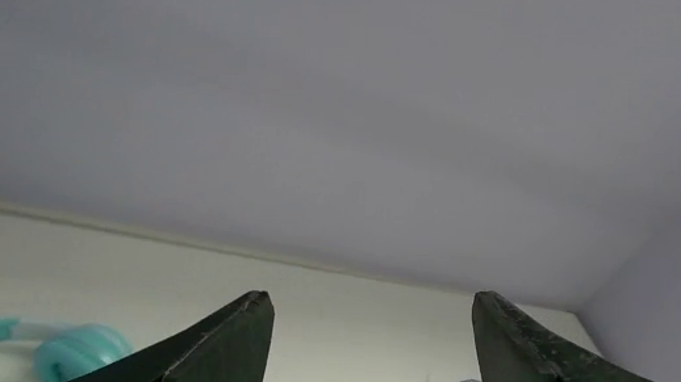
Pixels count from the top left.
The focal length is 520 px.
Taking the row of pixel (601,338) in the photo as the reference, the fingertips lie above it.
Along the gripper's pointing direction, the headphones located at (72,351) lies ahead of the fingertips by 11.9 cm.
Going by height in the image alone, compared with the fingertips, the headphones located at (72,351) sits lower.
